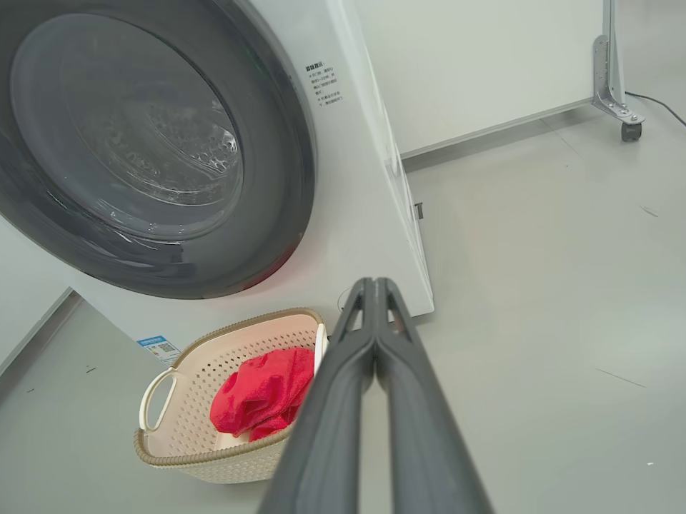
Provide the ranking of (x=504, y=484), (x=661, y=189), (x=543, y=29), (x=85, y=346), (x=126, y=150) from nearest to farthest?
(x=504, y=484) < (x=126, y=150) < (x=661, y=189) < (x=543, y=29) < (x=85, y=346)

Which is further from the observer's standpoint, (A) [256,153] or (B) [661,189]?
(B) [661,189]

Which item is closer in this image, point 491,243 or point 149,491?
point 149,491

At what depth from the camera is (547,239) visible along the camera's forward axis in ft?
2.238

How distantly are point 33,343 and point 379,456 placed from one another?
129.6 centimetres

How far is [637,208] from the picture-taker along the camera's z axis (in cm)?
65.6

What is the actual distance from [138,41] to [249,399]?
1.501 feet

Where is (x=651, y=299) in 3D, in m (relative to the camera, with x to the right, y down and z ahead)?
(0.470, 0.065, 0.502)

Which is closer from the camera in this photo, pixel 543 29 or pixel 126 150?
pixel 126 150

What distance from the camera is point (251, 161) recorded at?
418 mm

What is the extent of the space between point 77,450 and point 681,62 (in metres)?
1.967

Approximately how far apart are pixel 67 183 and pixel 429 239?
2.216 ft

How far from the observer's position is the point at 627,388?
0.425m

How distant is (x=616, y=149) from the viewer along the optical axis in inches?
32.39

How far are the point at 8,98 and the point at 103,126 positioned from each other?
0.329 feet

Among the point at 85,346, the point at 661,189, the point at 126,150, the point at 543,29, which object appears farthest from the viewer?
the point at 85,346

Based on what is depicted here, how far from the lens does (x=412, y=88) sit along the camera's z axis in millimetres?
946

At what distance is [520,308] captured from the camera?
0.583m

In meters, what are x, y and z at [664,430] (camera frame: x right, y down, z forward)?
(0.372, 0.202, 0.375)

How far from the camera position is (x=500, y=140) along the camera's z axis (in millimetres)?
1069

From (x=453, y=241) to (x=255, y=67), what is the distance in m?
0.572

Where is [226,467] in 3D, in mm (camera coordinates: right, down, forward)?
(-146, 265, 443)

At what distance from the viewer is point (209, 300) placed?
606mm
